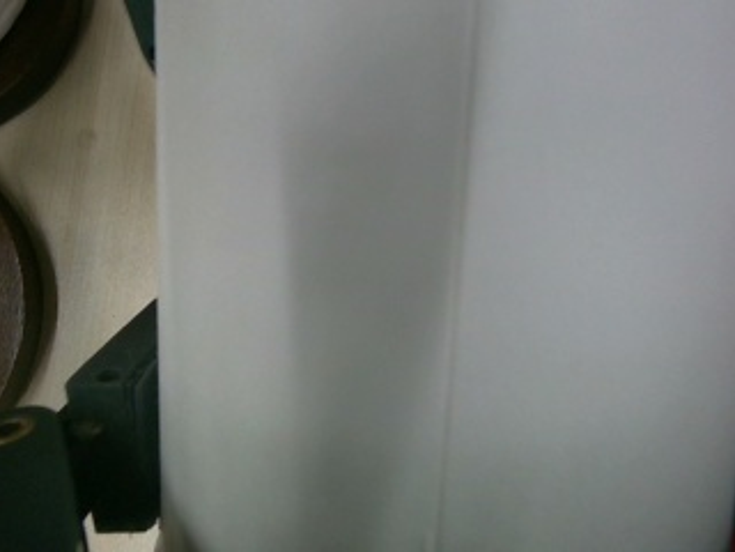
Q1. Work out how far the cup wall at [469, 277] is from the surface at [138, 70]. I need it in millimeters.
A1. 154 mm

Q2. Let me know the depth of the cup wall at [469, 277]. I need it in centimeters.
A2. 4.9 cm

